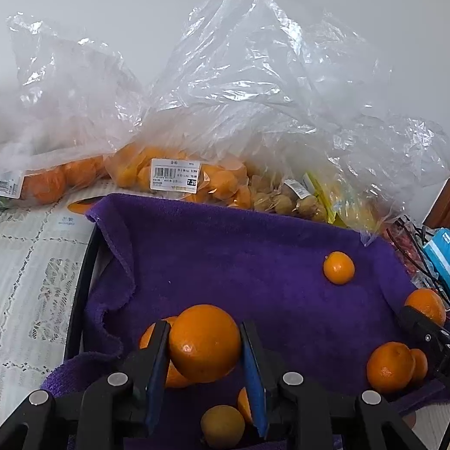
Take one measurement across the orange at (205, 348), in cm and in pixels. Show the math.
Actual size ≈ 3.3 cm
Endpoints: (201, 304), (209, 382)
Size in the image = √((209 - 201)² + (382 - 304)²) = 78 px
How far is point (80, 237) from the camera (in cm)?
22.1
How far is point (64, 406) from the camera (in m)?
0.066
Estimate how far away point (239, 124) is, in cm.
23.4
